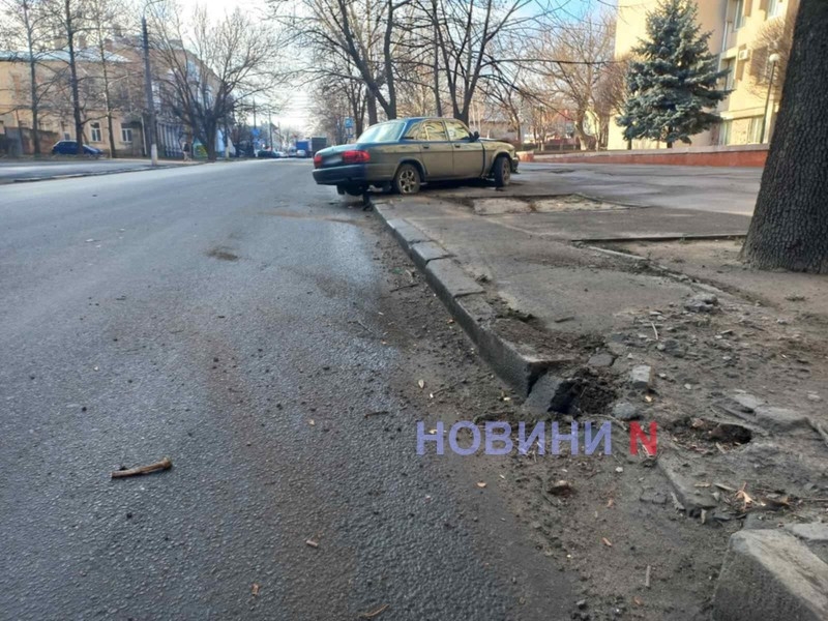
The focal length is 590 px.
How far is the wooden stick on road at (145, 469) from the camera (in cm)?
232.5
